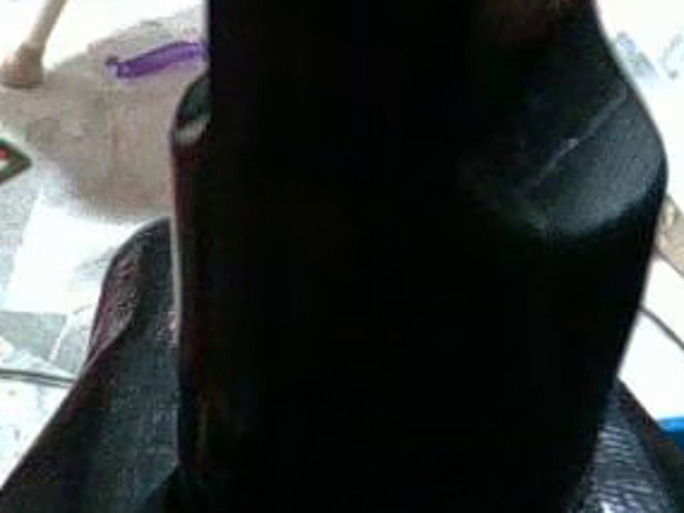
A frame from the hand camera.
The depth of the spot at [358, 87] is 5.7 cm.
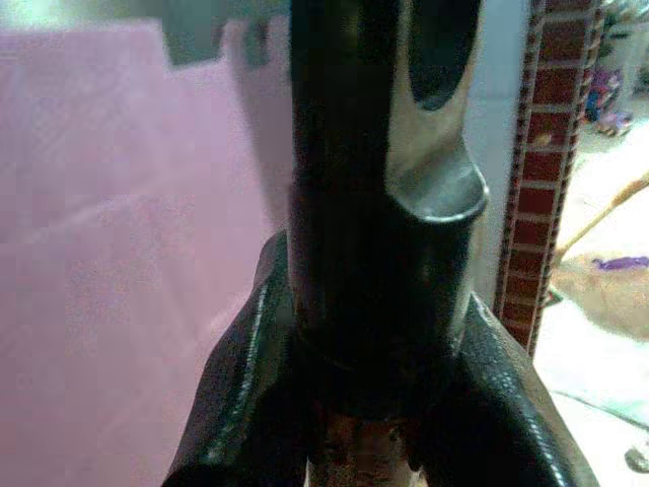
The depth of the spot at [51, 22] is 27.8 cm.
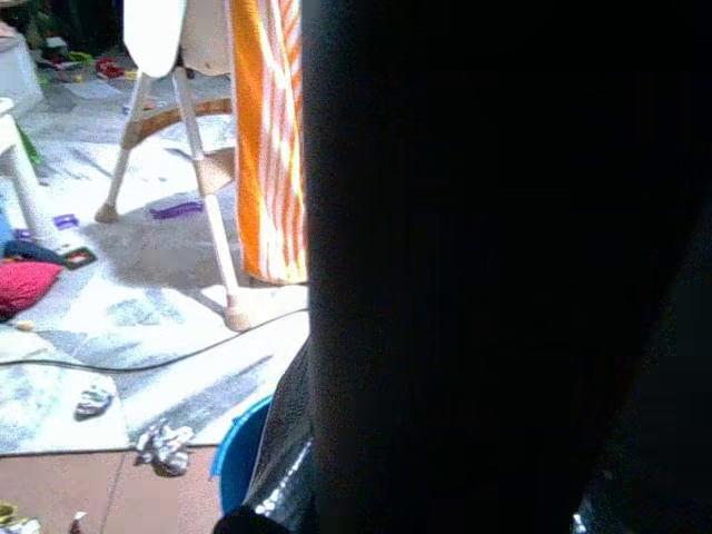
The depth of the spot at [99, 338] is 102.7 cm.
